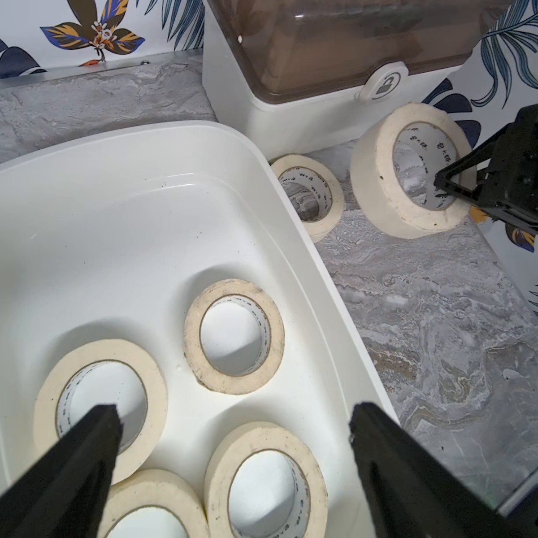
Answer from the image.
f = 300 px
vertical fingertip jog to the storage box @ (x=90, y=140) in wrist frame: up: 4.5 cm
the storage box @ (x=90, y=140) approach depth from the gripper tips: 26.3 cm
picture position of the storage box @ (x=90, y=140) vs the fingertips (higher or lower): higher
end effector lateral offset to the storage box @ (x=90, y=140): left: 14.8 cm
